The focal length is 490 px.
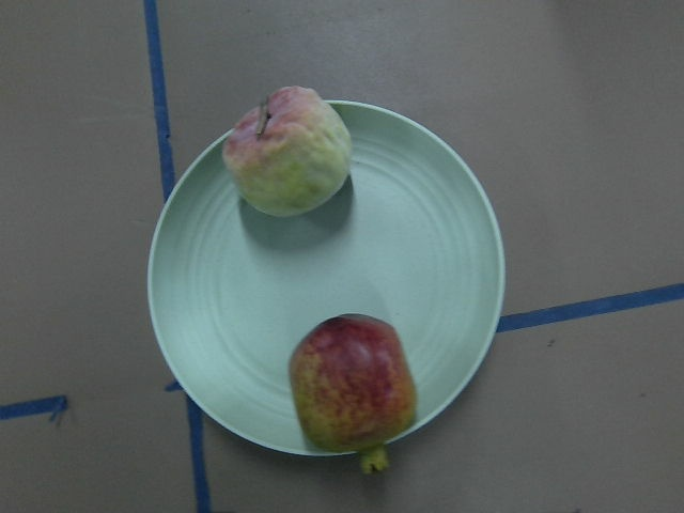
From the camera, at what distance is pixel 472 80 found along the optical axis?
35.3 centimetres

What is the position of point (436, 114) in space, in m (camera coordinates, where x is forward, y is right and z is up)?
(0.352, 0.066, 0.100)

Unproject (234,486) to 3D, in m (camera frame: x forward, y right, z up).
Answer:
(0.324, -0.071, -0.152)

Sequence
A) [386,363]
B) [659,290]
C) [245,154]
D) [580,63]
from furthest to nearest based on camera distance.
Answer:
[580,63]
[659,290]
[245,154]
[386,363]

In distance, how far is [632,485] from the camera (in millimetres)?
308

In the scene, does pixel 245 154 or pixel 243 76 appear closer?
pixel 245 154

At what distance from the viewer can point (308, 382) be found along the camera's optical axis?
0.26 m

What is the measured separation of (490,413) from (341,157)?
189mm

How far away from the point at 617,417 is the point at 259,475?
0.767ft

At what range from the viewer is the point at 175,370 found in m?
0.31

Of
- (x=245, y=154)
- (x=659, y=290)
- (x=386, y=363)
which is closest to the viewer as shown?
(x=386, y=363)

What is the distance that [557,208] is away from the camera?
0.34 metres

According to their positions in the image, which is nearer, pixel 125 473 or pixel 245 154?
pixel 245 154

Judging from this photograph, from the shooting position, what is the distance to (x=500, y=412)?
320 mm

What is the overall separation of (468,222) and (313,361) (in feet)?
0.45

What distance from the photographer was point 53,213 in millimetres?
362

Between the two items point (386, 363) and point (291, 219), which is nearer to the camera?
point (386, 363)

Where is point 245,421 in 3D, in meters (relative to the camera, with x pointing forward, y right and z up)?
(0.305, -0.060, -0.103)

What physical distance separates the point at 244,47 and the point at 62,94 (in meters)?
0.14

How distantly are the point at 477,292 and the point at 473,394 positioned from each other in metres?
0.07

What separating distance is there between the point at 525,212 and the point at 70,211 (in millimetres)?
325

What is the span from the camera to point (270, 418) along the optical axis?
1.017 feet

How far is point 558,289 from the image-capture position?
33.0 cm
